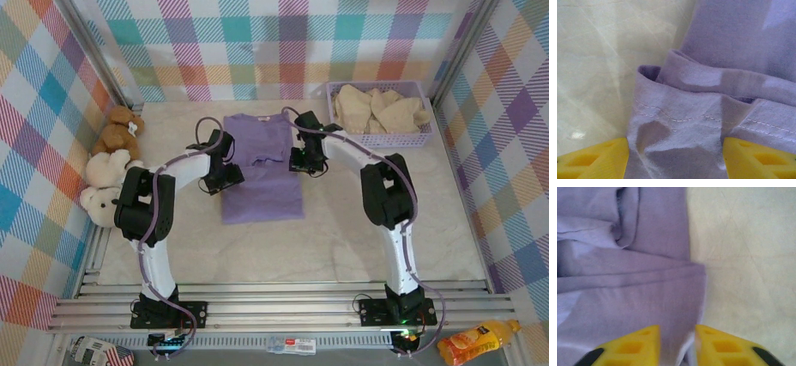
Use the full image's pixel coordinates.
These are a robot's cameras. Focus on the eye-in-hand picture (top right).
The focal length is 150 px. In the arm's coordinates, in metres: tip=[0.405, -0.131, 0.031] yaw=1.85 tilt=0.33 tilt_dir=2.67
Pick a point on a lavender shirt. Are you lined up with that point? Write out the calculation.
Lavender shirt: pixel (714, 40)
Going straight down, the gripper lands at: (675, 145)
Error right in the picture ≈ 0.022 m
Error up in the picture ≈ 0.063 m
Picture right, in the arm's axes = (cos(yaw), sin(yaw)) = (cos(1.85), sin(1.85)) = (-0.276, 0.961)
Picture up, in the arm's axes = (-sin(yaw), cos(yaw)) = (-0.961, -0.276)
Move = error right · picture right + error up · picture up = 0.022 · (-0.276, 0.961) + 0.063 · (-0.961, -0.276) = (-0.067, 0.004) m
Target = tip + move = (0.405, -0.131) + (-0.067, 0.004) = (0.338, -0.127) m
Length of the move = √((-0.067)² + 0.004²) = 0.067 m
Lined up (within 0.02 m)? 0.067 ≥ 0.02, so no
